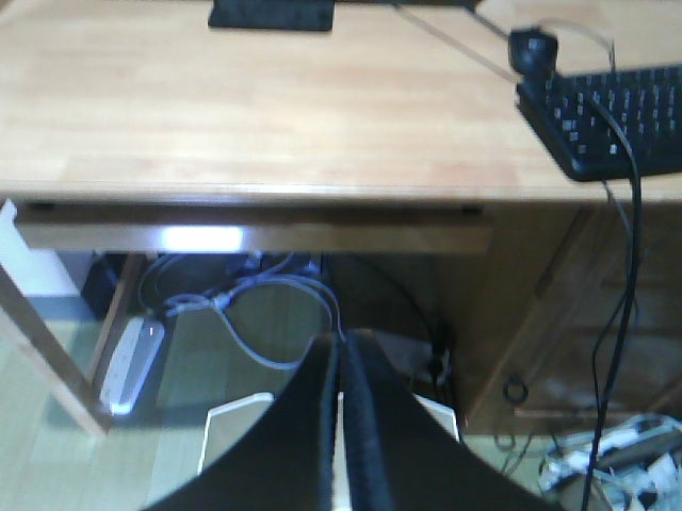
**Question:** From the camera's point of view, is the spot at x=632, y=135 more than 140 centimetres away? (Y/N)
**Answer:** N

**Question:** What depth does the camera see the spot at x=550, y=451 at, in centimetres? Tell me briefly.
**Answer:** From the lens, the spot at x=550, y=451 is about 107.1 centimetres away.

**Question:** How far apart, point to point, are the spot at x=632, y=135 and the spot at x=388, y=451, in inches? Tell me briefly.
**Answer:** The spot at x=632, y=135 and the spot at x=388, y=451 sit about 24.4 inches from each other.

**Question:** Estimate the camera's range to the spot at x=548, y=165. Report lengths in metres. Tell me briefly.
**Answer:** Measured from the camera, the spot at x=548, y=165 is 0.587 metres away.

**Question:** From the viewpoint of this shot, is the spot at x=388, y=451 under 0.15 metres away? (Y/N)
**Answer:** Y

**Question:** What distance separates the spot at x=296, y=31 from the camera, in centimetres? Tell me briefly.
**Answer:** The distance from the camera to the spot at x=296, y=31 is 75.6 centimetres.

